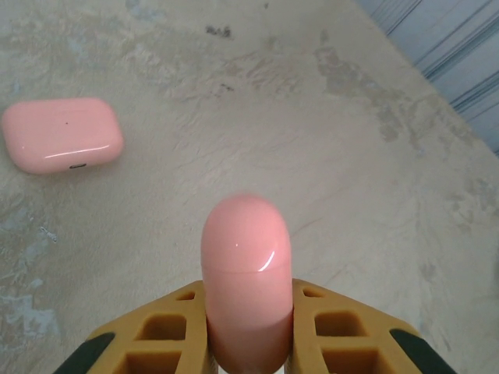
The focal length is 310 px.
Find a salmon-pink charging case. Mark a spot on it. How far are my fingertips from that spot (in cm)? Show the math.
Where the fingertips would meet: at (248, 295), depth ≈ 9.4 cm
Salmon-pink charging case: at (63, 134), depth ≈ 17.0 cm
Forward = object depth - fingertip depth = 17.0 - 9.4 = 7.6 cm
Right of the fingertips ≈ -10.4 cm
Down from the fingertips ≈ -6.3 cm
Straight-line distance = √(forward² + right² + down²) = √(7.6² + (-10.4)² + (-6.3)²) = 14.3 cm
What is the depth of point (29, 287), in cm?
15.0
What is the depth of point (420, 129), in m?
0.402
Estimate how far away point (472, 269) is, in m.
0.318
